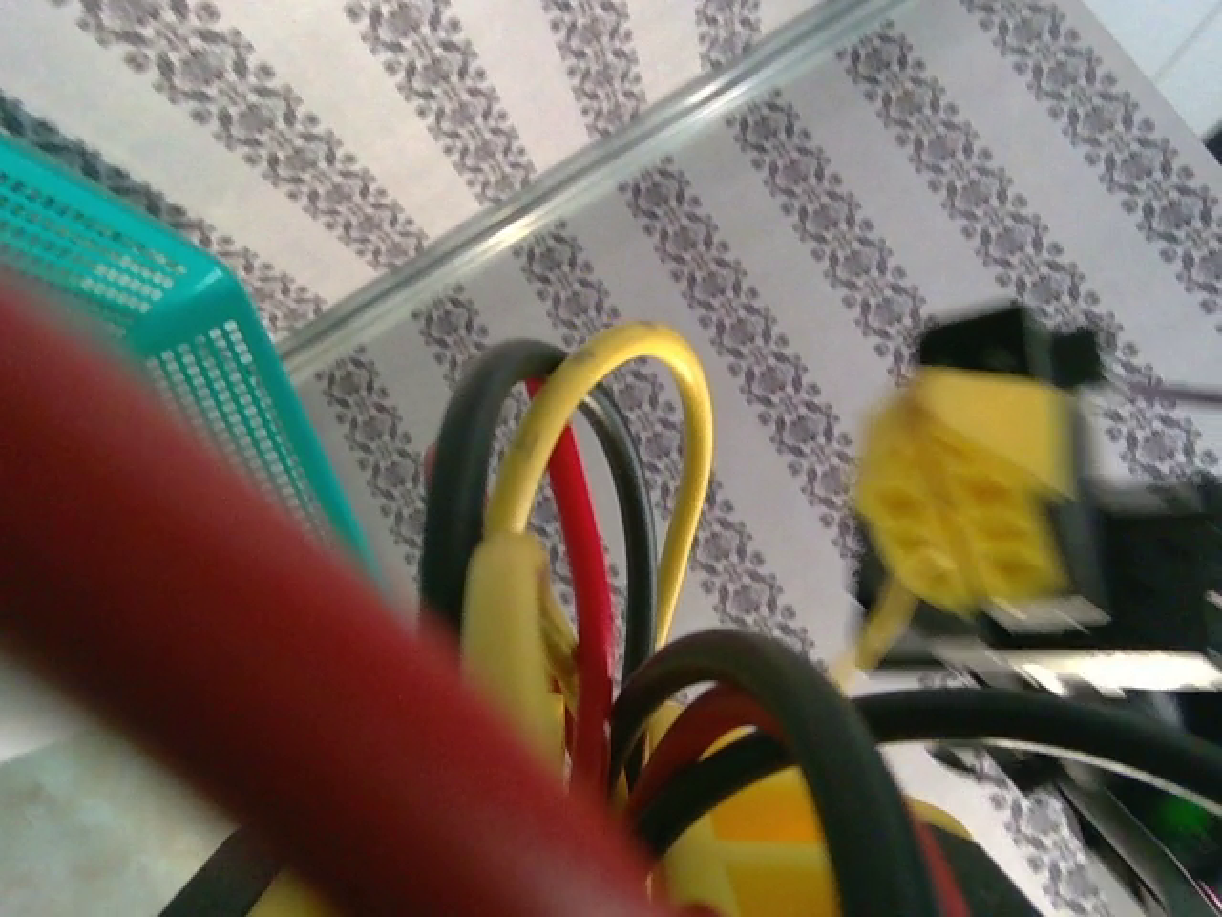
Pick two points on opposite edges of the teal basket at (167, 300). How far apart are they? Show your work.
Physical size ≈ 10.4 cm
Edge pixels: (157, 386), (242, 288)
Size in pixels = √((242 − 157)² + (386 − 288)²) = 130 px
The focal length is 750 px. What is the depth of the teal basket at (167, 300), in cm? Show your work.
Distance = focal length × physical size / size in pixels = 750 × 10.4 / 130 = 60.0 cm
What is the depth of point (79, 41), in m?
0.450
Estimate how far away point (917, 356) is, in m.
0.276
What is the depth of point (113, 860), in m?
0.375
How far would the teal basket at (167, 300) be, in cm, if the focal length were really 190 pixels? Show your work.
Distance = focal length × physical size / size in pixels = 190 × 10.4 / 130 = 15.2 cm
